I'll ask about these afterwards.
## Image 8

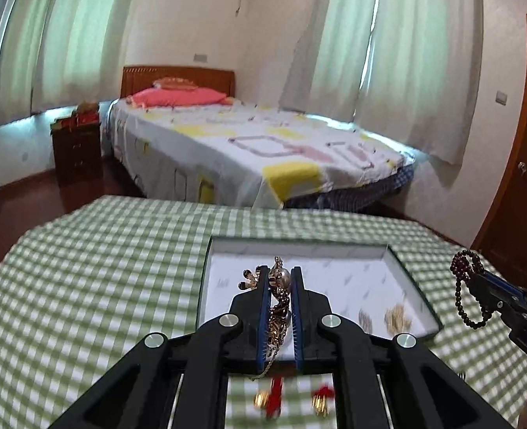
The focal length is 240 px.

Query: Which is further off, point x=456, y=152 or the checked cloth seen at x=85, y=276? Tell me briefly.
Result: Looks like point x=456, y=152.
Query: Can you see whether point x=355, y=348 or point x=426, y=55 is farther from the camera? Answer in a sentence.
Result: I think point x=426, y=55.
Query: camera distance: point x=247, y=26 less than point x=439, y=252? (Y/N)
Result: N
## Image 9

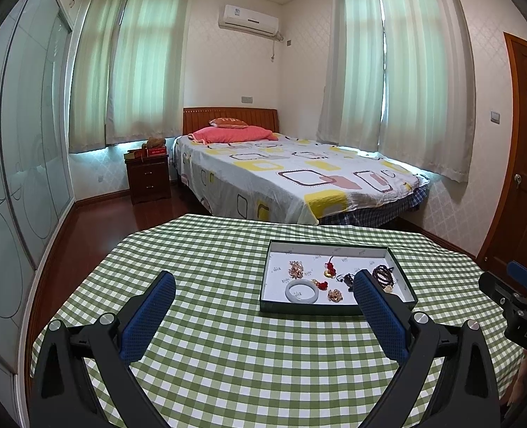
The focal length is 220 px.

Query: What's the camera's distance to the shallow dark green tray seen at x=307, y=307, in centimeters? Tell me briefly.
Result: Roughly 36.4 cm from the viewpoint.
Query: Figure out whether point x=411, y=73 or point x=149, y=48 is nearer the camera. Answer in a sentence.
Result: The nearer one is point x=411, y=73.
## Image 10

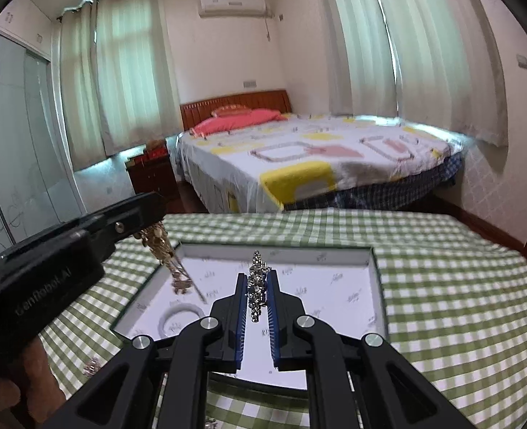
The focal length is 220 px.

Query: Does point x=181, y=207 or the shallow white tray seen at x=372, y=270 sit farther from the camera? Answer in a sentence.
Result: I think point x=181, y=207.
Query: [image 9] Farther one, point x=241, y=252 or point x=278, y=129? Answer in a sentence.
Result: Point x=278, y=129 is deeper.
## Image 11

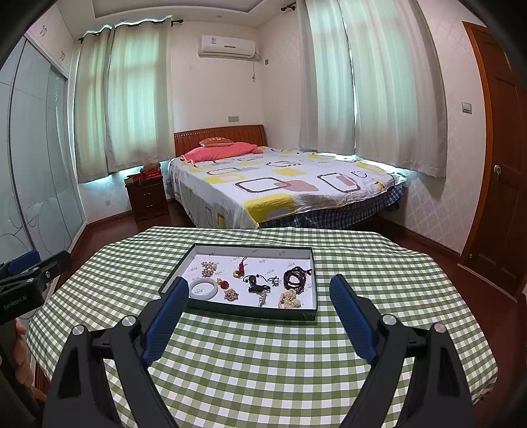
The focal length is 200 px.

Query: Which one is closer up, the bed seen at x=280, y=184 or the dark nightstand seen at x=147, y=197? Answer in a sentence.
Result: It's the bed.
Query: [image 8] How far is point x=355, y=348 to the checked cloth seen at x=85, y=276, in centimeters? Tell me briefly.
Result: Roughly 39.8 cm.
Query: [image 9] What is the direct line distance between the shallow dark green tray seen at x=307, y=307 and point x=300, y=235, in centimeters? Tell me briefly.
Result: ~31.3 cm
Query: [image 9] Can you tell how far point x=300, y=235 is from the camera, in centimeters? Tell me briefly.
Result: Maybe 65.7 cm.
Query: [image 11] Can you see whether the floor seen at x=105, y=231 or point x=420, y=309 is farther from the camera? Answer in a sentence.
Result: The floor seen at x=105, y=231 is more distant.
